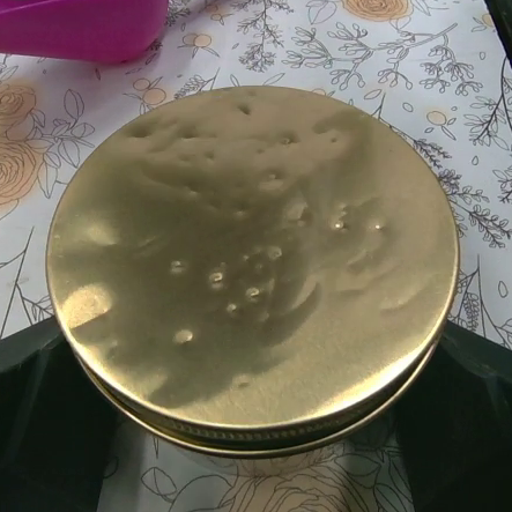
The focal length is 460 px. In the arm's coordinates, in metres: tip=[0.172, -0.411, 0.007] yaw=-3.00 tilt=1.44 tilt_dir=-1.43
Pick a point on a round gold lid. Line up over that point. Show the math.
Round gold lid: pixel (252, 260)
Spot straight below the gripper: (255, 293)
Error right in the picture ≈ -0.002 m
Error up in the picture ≈ -0.023 m (measured in the arm's xy plane; from this camera angle, the point appears above the landing spot)
Picture right, in the arm's axes = (cos(yaw), sin(yaw)) = (cos(-3.00), sin(-3.00)) = (-0.990, -0.141)
Picture up, in the arm's axes = (-sin(yaw), cos(yaw)) = (0.141, -0.990)
Move = error right × picture right + error up × picture up = -0.002 × (-0.990, -0.141) + (-0.023) × (0.141, -0.990) = (-0.001, 0.023) m
Goal = tip + move = (0.172, -0.411) + (-0.001, 0.023) = (0.171, -0.388) m
Length of the move = √((-0.001)² + 0.023²) = 0.023 m
Already lined up (within 0.02 m)? 0.023 ≥ 0.02, so no
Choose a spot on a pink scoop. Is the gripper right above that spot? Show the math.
Pink scoop: pixel (90, 8)
Spot straight below the gripper: (255, 293)
Error right in the picture ≈ -0.067 m
Error up in the picture ≈ 0.104 m
Picture right, in the arm's axes = (cos(yaw), sin(yaw)) = (cos(-3.00), sin(-3.00)) = (-0.990, -0.141)
Picture up, in the arm's axes = (-sin(yaw), cos(yaw)) = (0.141, -0.990)
Move = error right × picture right + error up × picture up = -0.067 × (-0.990, -0.141) + 0.104 × (0.141, -0.990) = (0.081, -0.094) m
Goal = tip + move = (0.172, -0.411) + (0.081, -0.094) = (0.253, -0.505) m
Length of the move = √(0.081² + (-0.094)²) = 0.124 m
Lined up (within 0.02 m)? 0.124 ≥ 0.02, so no
